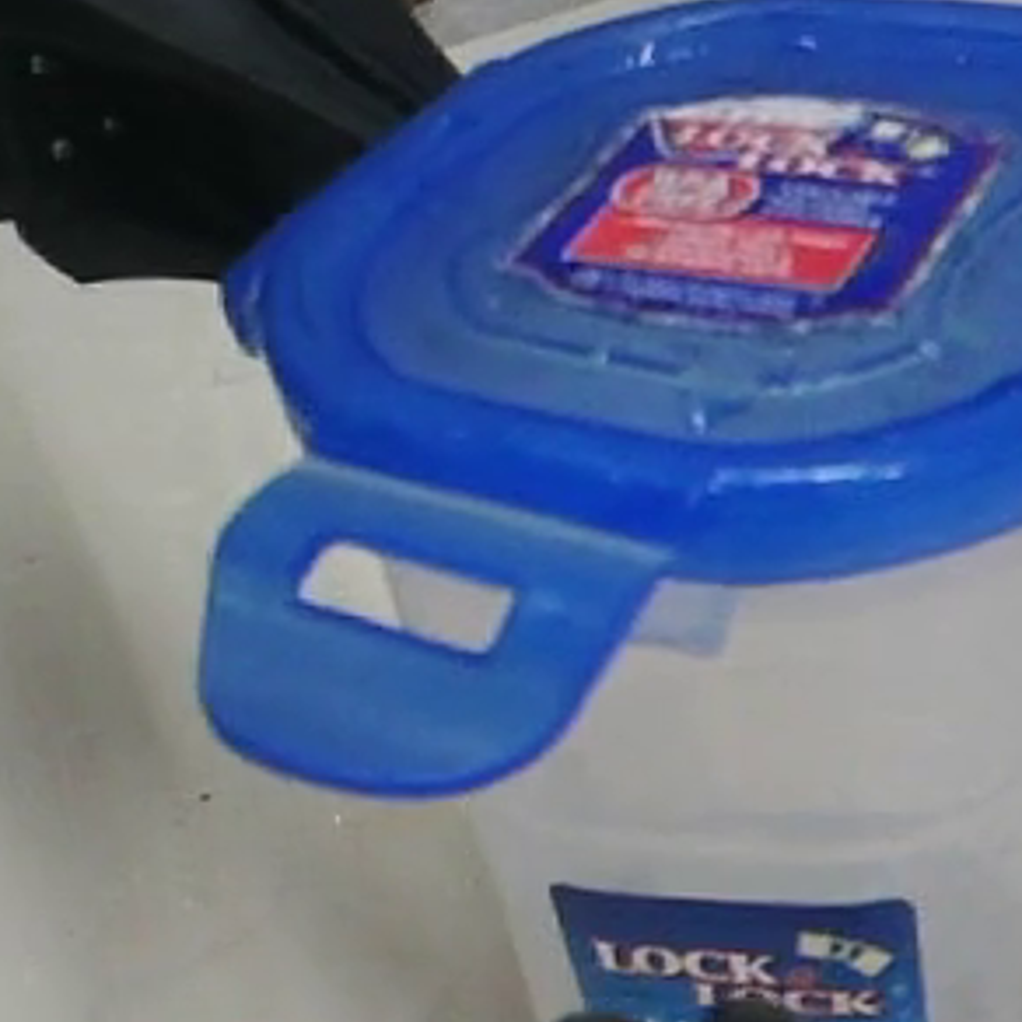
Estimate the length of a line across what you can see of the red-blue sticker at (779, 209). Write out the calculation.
True span ~ 3.6 cm
Opposite edges: (573, 194), (953, 223)
Span in pixels = sqrt((953 - 573)**2 + (223 - 194)**2) = 381 px
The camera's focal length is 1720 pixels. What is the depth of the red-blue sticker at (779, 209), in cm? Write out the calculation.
Depth = focal length * true span / span in pixels = 1720 * 3.6 / 381 = 16.3 cm
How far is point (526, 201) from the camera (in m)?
0.164
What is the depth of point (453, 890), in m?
0.349
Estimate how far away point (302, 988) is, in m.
0.334
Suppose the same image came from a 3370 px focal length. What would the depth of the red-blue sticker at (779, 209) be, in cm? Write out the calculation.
Depth = focal length * true span / span in pixels = 3370 * 3.6 / 381 = 31.8 cm
